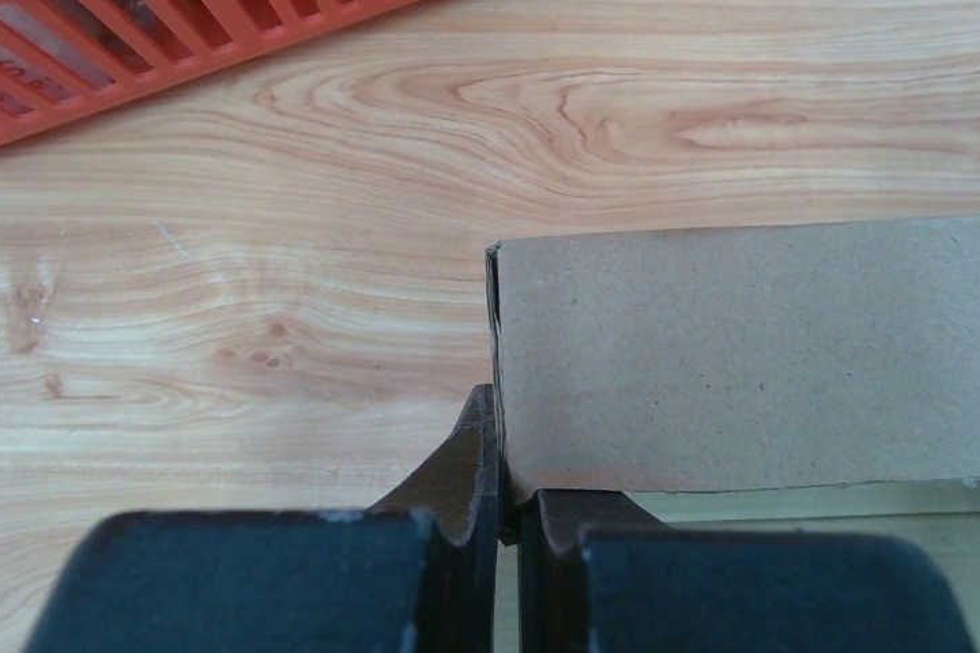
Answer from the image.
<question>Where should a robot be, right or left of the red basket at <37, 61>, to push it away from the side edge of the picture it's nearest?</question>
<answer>Left</answer>
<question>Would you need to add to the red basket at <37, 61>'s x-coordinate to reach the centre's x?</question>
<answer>Yes</answer>
